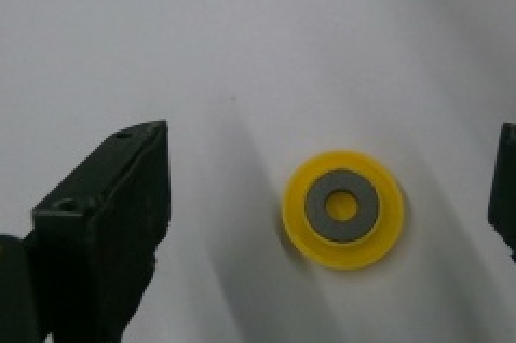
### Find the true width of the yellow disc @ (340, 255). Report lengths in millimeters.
30 mm

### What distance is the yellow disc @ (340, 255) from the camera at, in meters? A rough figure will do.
0.11 m

